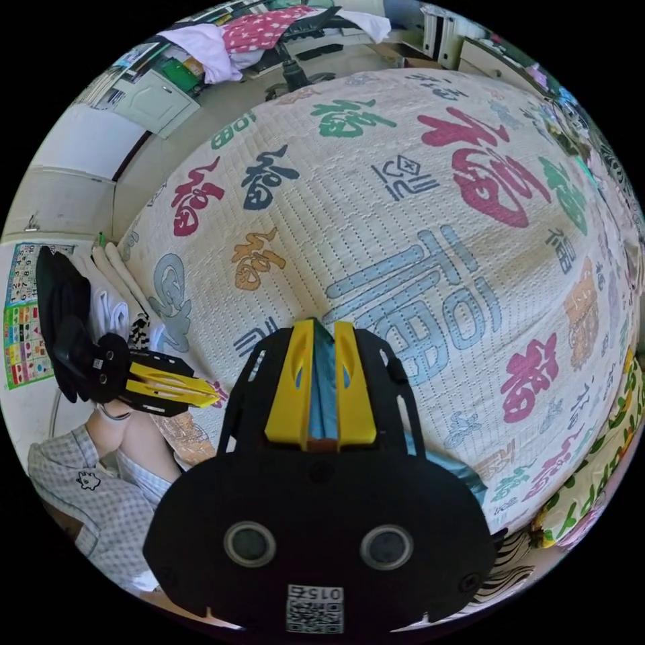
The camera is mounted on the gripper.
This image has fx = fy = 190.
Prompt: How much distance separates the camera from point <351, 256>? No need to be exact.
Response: Close to 17 cm.

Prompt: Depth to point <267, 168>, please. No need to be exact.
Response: Roughly 18 cm.

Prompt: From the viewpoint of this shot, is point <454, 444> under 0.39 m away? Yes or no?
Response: Yes.

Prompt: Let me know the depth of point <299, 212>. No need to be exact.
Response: Point <299, 212> sits about 18 cm away.

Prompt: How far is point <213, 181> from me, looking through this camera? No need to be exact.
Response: Somewhere near 19 cm.

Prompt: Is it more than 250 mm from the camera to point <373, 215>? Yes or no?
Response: No.

